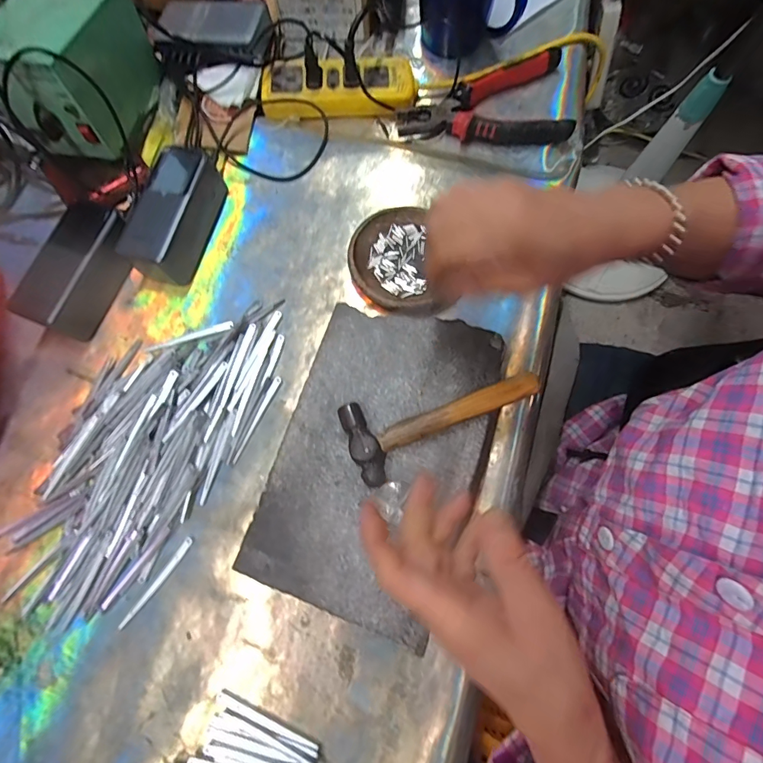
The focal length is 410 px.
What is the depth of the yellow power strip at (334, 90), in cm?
47.4
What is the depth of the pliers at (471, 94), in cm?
47.4
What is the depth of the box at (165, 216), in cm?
42.1
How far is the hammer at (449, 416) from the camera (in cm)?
31.9
